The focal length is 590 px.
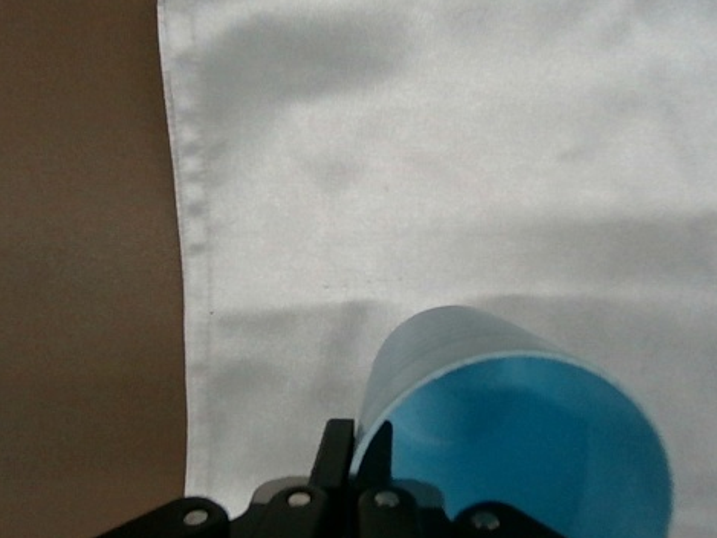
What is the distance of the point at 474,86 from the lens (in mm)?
248

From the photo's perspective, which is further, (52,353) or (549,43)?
(52,353)

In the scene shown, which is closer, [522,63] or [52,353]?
[522,63]

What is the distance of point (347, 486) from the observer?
134 millimetres

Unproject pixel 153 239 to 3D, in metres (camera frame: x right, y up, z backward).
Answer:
(-0.089, 0.013, -0.264)

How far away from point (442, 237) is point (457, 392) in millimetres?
69

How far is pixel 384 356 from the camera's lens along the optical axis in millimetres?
210

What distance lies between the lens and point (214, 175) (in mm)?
252

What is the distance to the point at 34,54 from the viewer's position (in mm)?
263

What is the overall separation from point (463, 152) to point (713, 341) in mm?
138

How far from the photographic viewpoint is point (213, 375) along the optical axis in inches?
10.33

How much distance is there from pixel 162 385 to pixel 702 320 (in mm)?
238

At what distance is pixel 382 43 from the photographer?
0.800 ft

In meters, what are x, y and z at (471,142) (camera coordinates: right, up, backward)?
(0.049, 0.054, -0.251)

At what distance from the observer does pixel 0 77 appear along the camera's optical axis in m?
0.264

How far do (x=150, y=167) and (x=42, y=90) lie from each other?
5.8 centimetres

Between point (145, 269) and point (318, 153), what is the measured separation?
0.091m

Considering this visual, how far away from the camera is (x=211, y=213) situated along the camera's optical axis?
0.837ft

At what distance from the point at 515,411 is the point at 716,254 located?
0.399ft

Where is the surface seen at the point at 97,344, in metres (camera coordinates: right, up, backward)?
(-0.114, -0.033, -0.267)
